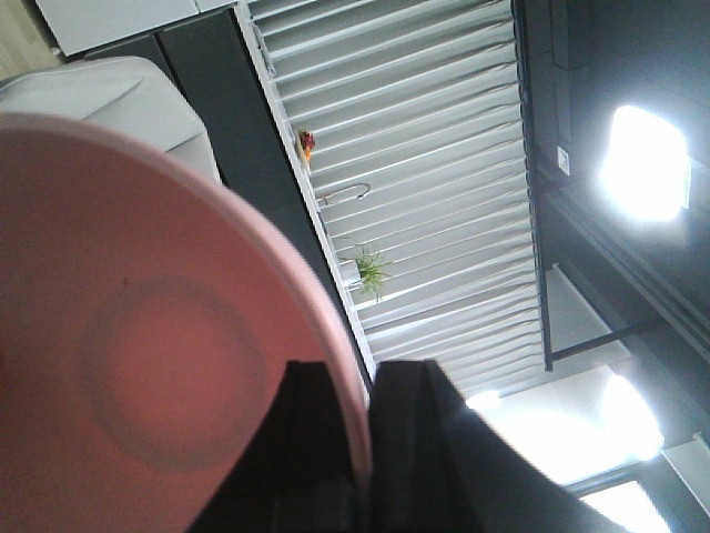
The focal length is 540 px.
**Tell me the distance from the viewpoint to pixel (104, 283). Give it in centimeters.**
15.6

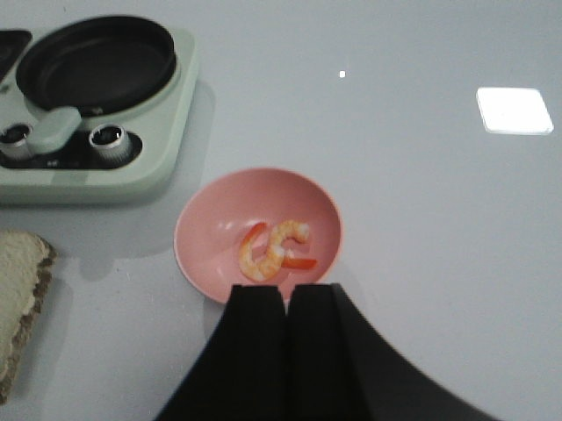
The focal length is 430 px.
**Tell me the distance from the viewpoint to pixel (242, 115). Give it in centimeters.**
51.4

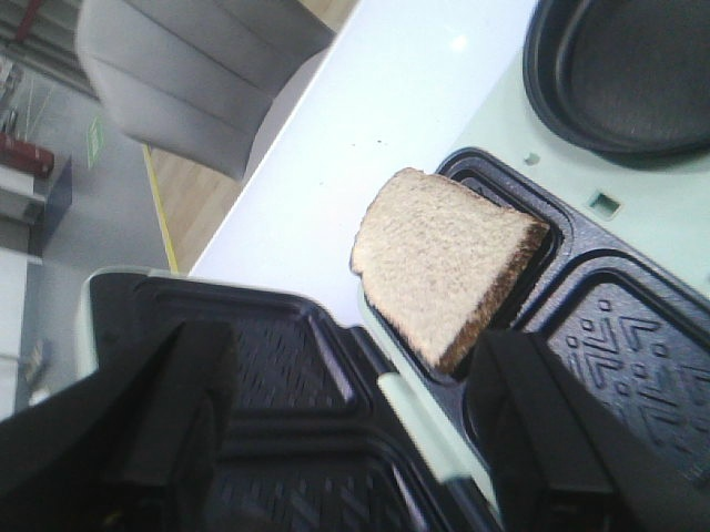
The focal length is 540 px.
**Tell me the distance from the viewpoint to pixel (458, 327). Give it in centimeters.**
31.6

